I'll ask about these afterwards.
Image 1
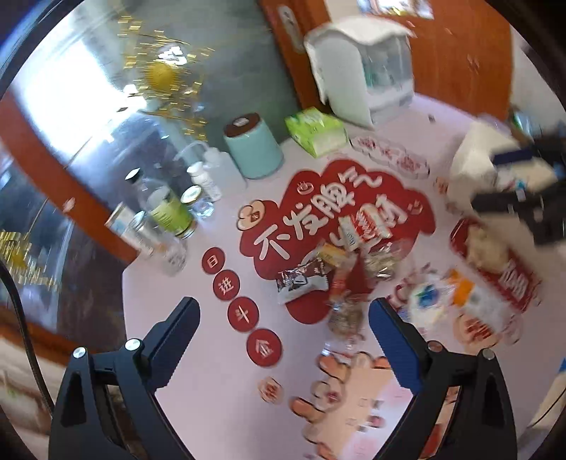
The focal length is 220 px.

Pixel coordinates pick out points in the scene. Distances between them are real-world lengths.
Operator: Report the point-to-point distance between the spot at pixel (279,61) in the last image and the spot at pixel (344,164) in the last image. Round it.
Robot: About 34 centimetres.
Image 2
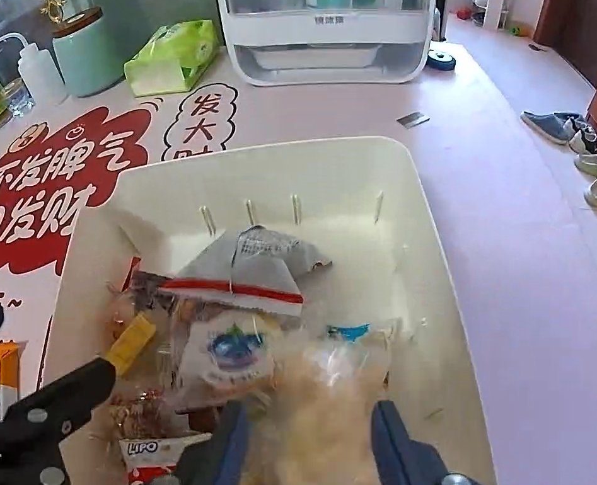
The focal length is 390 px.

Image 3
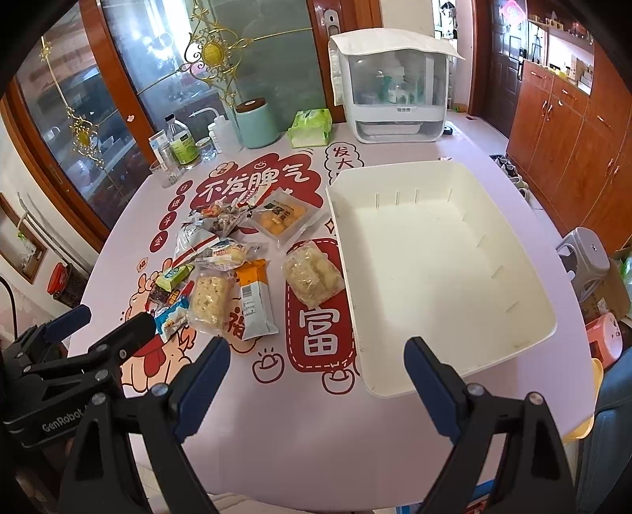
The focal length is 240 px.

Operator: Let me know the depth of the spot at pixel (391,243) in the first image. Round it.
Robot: About 31 centimetres.
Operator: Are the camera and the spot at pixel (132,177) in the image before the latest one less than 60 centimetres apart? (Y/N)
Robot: Y.
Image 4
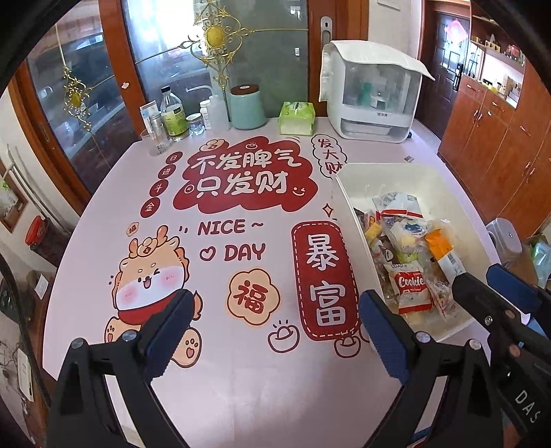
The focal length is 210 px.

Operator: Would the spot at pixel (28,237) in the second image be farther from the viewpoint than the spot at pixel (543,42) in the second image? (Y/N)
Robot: N.
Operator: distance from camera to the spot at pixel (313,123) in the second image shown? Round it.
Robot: About 43 centimetres.
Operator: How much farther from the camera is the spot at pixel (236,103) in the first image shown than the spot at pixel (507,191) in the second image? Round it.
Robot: 11 centimetres.
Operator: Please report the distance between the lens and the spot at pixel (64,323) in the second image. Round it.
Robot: About 21 centimetres.
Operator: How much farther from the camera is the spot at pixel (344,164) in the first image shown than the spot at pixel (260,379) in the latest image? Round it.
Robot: 22 centimetres.
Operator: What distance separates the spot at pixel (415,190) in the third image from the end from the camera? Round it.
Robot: About 25 centimetres.
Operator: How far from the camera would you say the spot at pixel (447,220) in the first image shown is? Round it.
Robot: About 30 centimetres.
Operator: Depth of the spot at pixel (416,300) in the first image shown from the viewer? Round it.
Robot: About 23 centimetres.
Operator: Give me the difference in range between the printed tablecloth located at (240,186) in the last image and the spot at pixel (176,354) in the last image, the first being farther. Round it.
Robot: About 21 centimetres.
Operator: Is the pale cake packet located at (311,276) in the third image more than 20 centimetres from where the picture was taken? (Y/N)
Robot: Y.
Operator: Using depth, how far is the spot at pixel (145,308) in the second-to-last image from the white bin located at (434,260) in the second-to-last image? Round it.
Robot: About 52 centimetres.
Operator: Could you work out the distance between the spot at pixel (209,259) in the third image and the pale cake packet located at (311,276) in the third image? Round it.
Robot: About 16 centimetres.
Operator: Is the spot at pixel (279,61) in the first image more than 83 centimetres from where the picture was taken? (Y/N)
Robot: N.
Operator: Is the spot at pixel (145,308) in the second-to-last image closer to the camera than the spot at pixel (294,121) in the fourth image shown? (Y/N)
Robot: Y.
